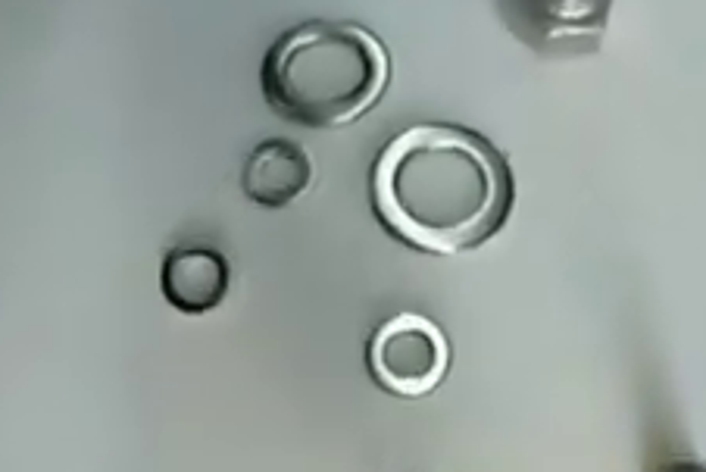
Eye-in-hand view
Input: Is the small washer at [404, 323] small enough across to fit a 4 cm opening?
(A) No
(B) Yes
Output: B
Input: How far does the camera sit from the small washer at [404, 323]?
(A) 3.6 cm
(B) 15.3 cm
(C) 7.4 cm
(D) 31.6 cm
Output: B
